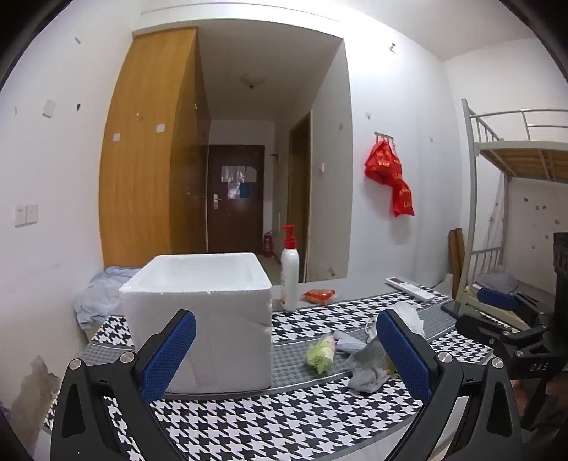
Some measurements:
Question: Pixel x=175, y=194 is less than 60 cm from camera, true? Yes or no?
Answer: no

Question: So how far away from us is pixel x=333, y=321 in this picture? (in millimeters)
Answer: roughly 456 mm

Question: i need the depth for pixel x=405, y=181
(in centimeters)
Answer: roughly 160.1 cm

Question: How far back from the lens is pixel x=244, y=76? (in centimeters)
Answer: roughly 201.8 cm

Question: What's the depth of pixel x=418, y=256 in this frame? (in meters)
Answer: roughly 1.803 m

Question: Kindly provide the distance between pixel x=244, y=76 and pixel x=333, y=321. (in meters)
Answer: roughly 2.785 m

